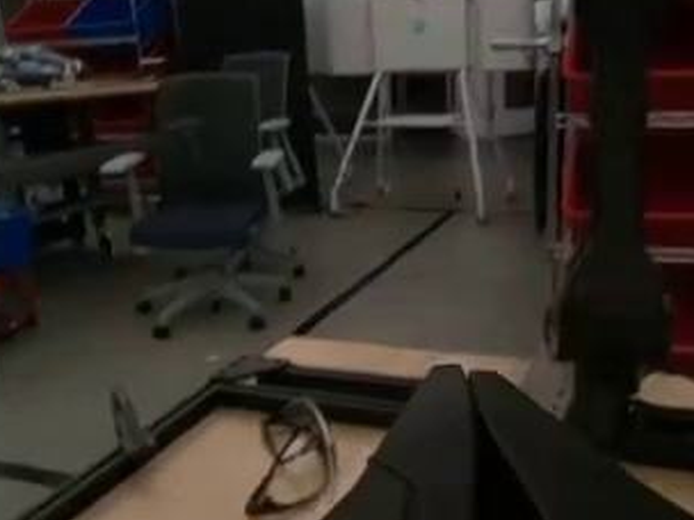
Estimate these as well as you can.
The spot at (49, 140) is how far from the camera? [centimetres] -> About 379.6 cm.
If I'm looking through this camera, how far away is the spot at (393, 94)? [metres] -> About 5.147 m.
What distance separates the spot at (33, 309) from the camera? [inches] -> About 126.5 in.
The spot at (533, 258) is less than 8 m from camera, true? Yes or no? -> Yes.
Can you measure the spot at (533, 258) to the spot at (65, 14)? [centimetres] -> About 338.3 cm.
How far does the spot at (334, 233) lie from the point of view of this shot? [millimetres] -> About 4524 mm.
